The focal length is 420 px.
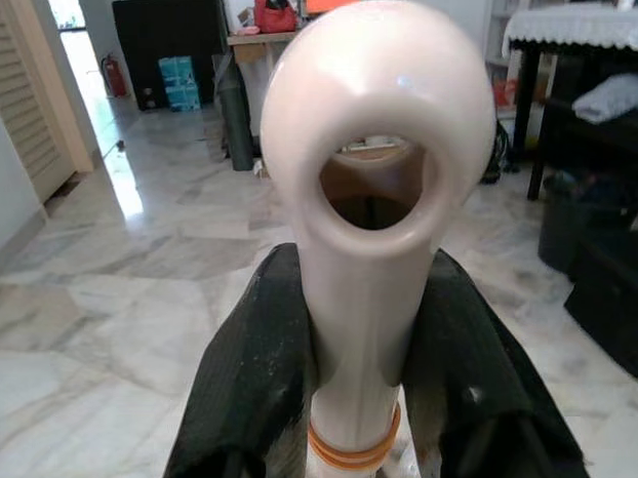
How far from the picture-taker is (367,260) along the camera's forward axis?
0.195ft

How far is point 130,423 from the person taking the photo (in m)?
0.967

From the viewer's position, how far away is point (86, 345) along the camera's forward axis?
1188 millimetres

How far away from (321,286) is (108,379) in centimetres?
120.4

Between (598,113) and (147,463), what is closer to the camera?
(147,463)

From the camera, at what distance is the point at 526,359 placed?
2.80 inches

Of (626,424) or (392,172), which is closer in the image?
(392,172)

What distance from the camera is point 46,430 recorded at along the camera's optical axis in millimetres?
970

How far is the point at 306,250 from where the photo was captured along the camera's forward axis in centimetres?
6.3

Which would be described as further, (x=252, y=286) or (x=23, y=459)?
(x=23, y=459)

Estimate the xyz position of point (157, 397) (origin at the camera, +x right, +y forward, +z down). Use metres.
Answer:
(-0.393, 1.020, 0.386)

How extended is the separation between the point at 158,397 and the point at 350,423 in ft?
3.502

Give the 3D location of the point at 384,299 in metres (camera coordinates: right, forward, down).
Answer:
(0.010, 0.064, 0.009)

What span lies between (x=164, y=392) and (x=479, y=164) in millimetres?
1116

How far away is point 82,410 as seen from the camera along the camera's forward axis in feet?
3.298

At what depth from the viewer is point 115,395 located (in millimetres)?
1035

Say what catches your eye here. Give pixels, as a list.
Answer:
- pale broom handle (364,195)
